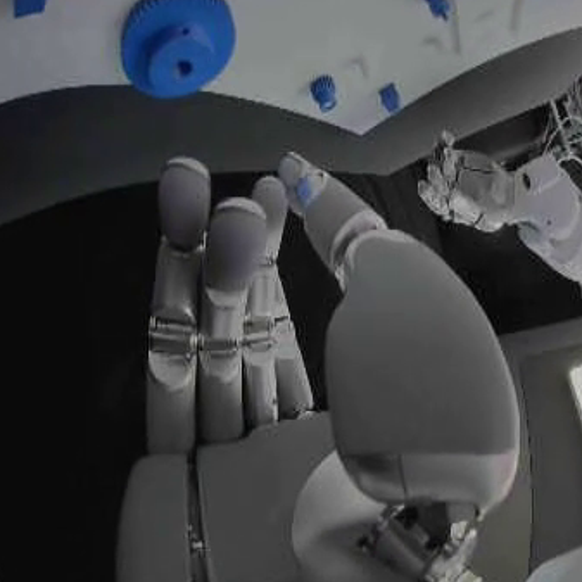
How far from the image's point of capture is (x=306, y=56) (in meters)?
0.142

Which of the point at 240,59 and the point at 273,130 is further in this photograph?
the point at 273,130

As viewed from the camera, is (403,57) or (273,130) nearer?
(403,57)

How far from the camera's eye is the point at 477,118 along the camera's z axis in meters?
0.400

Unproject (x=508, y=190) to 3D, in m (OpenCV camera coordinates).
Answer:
(0.309, -0.114, 0.226)

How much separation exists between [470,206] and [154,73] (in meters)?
0.334

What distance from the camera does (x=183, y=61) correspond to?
0.307 ft

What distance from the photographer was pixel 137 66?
8.7cm

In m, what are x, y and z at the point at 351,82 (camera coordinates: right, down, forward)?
(0.056, -0.165, 0.187)

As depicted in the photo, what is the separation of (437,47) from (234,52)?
19.1 cm

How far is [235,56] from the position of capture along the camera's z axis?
0.405 feet

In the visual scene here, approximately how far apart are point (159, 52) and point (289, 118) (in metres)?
0.183

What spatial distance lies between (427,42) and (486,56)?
0.364 feet

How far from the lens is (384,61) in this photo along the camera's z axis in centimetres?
16.3

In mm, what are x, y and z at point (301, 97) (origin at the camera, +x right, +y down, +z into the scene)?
(7, -147, 192)

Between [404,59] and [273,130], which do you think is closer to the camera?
[404,59]

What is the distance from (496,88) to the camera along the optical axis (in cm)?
26.3

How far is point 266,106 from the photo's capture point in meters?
0.202

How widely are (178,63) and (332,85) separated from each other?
13.4 centimetres

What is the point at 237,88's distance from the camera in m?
0.154

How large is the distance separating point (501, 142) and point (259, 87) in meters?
1.434
